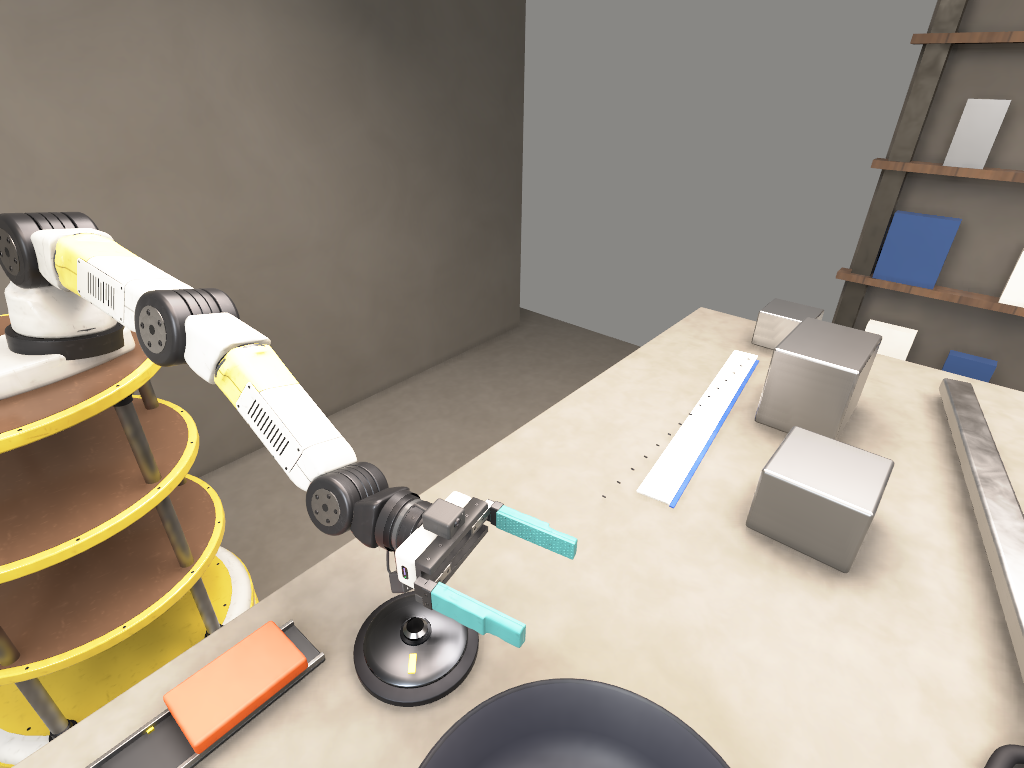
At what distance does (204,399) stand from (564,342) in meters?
1.87

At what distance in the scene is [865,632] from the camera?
0.66 metres

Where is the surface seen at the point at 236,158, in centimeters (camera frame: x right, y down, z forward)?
(-91.8, -75.1, 181.7)

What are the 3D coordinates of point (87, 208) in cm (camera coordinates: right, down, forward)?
(-121.4, -50.2, 156.0)

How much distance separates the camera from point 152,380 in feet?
6.06

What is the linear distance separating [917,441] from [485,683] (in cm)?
90.8

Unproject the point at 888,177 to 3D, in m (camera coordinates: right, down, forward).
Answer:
(1.245, -0.683, 1.804)

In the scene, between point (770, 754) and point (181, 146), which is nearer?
point (770, 754)

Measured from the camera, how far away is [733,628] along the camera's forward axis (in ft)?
2.18

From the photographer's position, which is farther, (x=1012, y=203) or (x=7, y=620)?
(x=1012, y=203)

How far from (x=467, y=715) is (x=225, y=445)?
6.478 feet

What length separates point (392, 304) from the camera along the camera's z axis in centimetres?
253.7

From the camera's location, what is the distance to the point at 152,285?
2.486 ft

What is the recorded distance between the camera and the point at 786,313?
1.30m

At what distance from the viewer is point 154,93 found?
1.59 metres

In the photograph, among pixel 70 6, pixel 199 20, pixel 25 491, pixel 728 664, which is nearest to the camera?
pixel 728 664

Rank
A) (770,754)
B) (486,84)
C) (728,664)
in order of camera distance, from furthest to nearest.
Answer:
(486,84)
(728,664)
(770,754)

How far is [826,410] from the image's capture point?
0.96 m

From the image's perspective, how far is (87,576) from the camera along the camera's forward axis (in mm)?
1136

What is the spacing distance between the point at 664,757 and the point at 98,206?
191.9 centimetres

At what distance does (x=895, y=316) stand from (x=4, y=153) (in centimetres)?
279.7

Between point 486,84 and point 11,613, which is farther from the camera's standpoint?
point 486,84

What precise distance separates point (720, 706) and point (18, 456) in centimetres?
135.1
